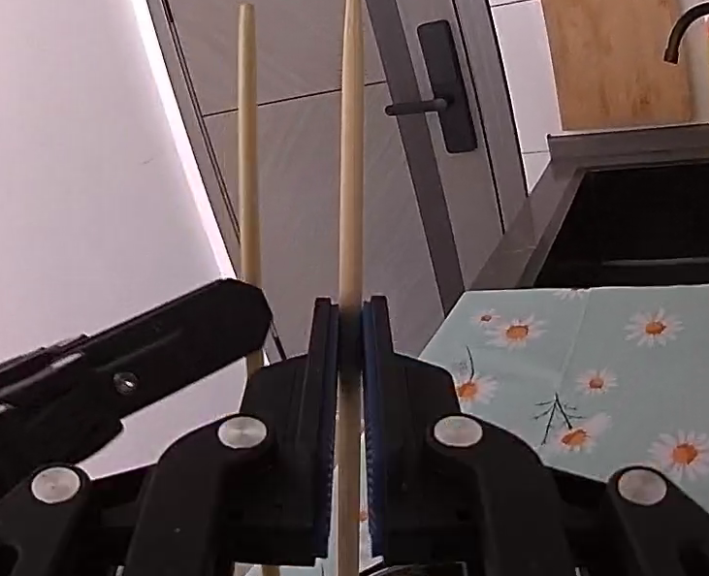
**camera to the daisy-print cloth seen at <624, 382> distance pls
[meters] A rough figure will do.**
0.52 meters.

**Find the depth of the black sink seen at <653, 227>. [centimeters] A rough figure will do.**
99 centimeters.

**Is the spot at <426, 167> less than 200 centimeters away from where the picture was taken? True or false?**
True.

